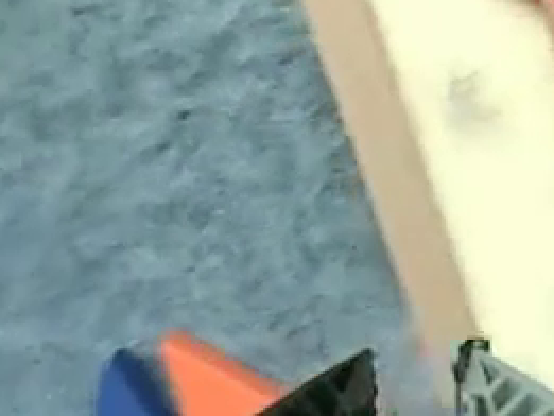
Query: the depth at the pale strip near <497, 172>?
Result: Estimated at 0.165 metres.
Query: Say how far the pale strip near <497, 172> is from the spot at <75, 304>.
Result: Somewhere around 0.081 metres.
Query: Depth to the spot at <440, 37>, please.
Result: Close to 0.163 metres.
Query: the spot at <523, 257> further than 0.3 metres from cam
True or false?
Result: false
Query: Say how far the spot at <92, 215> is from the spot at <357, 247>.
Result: approx 0.048 metres
